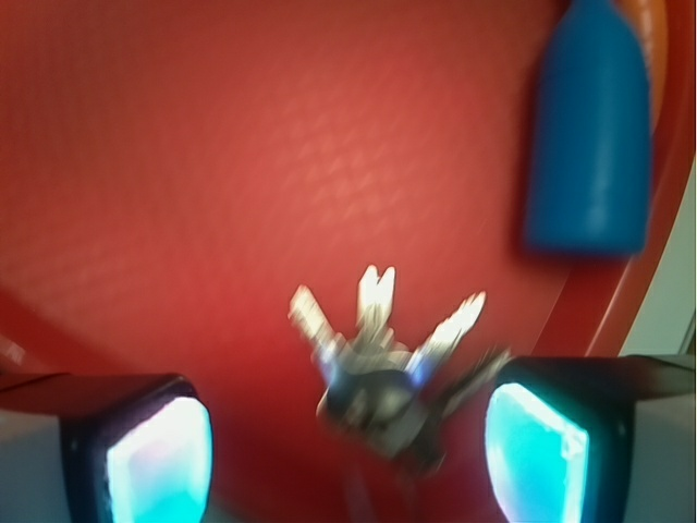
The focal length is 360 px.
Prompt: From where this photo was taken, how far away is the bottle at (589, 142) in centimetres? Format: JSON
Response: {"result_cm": 9.2}

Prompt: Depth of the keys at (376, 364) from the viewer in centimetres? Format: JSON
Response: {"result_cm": 12.2}

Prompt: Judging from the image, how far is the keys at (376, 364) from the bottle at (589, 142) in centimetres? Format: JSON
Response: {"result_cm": 9.2}

